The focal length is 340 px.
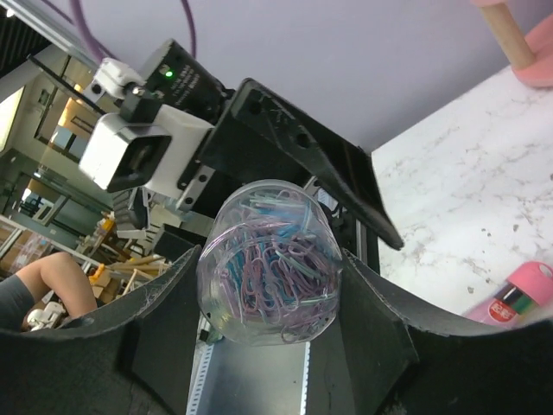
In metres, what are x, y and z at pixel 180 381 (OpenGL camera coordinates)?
(-0.028, -0.052, -0.100)

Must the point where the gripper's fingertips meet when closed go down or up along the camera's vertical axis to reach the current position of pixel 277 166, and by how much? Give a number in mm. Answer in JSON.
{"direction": "up", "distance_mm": 49}

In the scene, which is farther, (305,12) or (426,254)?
(305,12)

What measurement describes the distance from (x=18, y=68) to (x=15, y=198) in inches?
60.81

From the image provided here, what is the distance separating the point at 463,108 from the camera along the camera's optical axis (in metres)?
0.659

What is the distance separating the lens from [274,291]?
0.116 meters

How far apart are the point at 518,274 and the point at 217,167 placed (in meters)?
0.368

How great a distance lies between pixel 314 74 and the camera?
757mm

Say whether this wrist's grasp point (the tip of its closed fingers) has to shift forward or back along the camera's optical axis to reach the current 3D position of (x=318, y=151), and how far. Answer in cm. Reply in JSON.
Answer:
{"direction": "forward", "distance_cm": 4.4}

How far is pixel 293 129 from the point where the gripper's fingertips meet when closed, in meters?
0.080

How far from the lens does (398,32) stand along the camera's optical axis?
0.668 metres

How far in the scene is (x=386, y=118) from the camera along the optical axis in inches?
31.84

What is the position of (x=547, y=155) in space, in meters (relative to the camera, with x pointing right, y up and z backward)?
(0.388, 0.075, -0.476)

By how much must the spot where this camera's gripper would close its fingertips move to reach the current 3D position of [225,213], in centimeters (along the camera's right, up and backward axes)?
(-2.0, 1.9, -0.3)

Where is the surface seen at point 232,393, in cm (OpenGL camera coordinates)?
(-9.0, -39.7, -71.7)

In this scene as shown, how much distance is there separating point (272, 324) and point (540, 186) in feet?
1.661

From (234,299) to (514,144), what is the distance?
58.0 centimetres

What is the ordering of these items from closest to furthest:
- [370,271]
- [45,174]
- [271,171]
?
[370,271] < [271,171] < [45,174]

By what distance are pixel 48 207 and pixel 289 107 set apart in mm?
4996

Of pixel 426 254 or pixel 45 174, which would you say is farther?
pixel 45 174

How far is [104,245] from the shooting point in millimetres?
4239

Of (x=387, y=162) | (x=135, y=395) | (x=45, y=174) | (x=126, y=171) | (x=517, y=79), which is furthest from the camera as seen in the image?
(x=45, y=174)

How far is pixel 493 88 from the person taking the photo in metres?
0.625

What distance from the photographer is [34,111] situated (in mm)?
3969

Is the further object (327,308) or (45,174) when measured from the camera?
(45,174)

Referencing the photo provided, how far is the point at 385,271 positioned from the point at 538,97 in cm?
37.5

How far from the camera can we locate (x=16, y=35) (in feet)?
11.296
